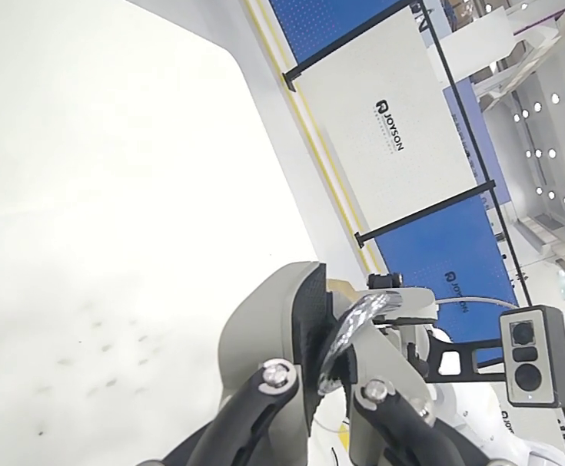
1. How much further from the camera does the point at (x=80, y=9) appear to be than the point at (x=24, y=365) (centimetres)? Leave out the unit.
16
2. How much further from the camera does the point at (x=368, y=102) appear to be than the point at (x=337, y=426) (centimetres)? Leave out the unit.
225
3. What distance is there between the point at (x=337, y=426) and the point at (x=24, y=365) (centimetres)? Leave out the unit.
43
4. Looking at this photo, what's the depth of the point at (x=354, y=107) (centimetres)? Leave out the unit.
281
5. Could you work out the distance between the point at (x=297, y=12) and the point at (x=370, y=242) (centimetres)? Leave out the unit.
172
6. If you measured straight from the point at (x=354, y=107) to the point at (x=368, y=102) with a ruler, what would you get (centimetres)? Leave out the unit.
11
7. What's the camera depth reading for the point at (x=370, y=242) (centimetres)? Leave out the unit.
308
